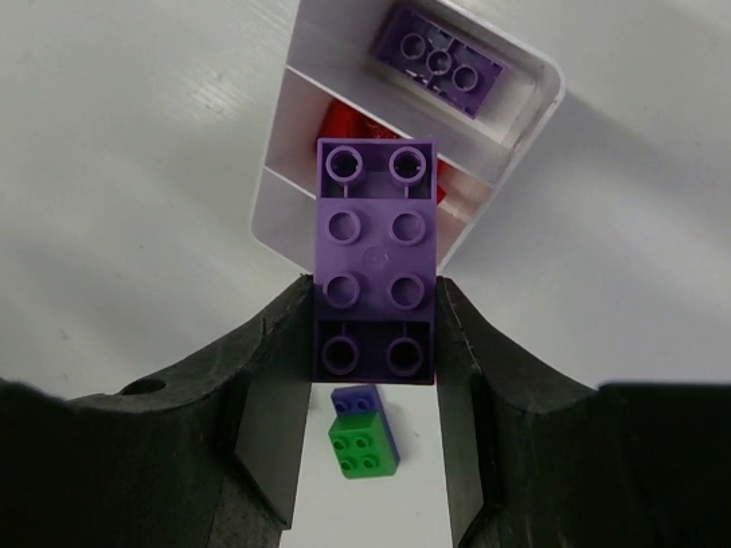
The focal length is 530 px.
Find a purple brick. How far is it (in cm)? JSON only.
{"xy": [417, 47], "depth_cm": 27.9}
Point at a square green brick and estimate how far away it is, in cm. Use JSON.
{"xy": [358, 437], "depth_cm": 34.4}
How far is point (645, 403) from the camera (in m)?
0.033
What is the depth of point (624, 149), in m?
0.289
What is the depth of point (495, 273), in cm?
32.5
